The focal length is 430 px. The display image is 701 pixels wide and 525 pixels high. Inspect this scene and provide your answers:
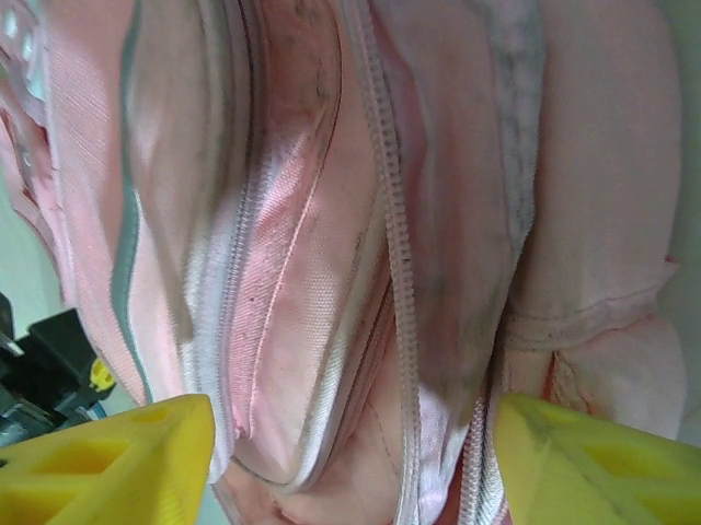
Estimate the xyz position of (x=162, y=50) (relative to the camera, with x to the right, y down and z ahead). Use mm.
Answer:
(-44, -50, 100)

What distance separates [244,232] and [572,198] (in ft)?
0.25

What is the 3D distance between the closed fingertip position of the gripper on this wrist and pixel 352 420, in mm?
44

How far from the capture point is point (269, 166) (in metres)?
0.11

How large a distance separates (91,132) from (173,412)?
0.410ft

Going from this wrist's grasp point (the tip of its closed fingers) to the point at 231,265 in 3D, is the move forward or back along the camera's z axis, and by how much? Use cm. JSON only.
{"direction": "forward", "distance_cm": 2.4}

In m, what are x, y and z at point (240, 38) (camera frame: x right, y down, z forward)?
(-0.023, -0.049, 0.093)

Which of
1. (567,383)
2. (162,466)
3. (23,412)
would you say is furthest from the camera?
(23,412)

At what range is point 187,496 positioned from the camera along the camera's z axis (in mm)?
78

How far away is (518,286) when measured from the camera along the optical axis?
93mm

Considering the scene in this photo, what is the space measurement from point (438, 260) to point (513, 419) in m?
0.03

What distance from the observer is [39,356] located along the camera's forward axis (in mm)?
294

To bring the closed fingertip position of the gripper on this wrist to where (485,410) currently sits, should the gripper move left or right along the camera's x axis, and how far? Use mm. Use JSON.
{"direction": "right", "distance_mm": 29}

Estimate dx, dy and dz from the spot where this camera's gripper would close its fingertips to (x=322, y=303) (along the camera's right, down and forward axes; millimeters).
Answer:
(-8, -23, 16)

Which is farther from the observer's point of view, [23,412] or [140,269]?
[23,412]

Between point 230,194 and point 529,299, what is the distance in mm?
74

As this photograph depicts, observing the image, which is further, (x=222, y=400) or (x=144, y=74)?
(x=222, y=400)

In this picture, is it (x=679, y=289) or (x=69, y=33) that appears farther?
(x=69, y=33)

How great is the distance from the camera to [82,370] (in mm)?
291

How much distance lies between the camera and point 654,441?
0.231ft

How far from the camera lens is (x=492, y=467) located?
92mm

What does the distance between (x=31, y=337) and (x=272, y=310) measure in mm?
267

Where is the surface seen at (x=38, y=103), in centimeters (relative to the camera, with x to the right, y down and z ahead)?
(-14.5, -7.5, 20.0)

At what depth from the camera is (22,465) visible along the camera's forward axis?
6.3cm

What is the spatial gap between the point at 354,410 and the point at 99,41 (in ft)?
0.47

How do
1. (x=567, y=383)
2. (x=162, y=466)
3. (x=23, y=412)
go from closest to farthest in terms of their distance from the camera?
(x=162, y=466)
(x=567, y=383)
(x=23, y=412)

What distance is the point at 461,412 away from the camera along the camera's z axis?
0.09 metres
